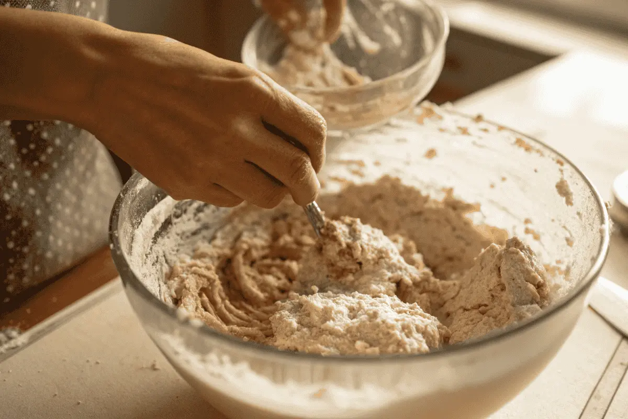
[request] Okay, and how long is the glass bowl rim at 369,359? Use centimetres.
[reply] ~28.0 cm.
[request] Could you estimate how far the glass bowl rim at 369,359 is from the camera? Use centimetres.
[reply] ~51.3 cm.
